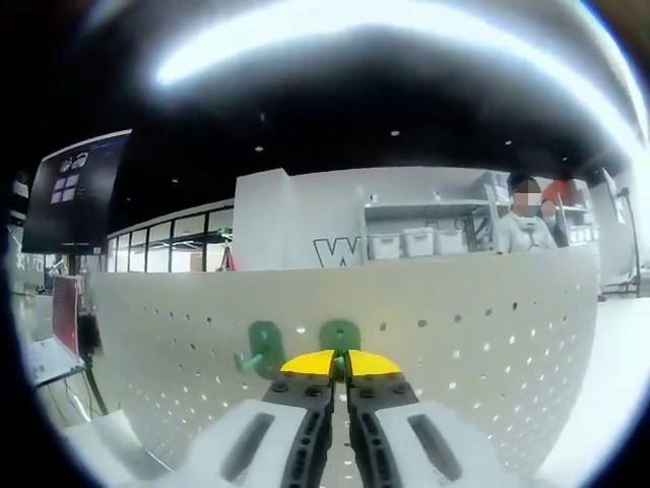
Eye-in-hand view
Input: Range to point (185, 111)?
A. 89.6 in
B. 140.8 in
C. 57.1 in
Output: C. 57.1 in
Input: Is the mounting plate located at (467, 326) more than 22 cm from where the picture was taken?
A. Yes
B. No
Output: B. No
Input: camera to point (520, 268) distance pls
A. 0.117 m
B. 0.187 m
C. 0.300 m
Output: A. 0.117 m
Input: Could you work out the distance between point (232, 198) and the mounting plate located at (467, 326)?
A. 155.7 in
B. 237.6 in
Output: A. 155.7 in
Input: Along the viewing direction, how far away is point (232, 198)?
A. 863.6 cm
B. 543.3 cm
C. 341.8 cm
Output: C. 341.8 cm
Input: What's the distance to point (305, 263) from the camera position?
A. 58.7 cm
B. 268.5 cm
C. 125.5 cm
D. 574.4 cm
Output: B. 268.5 cm
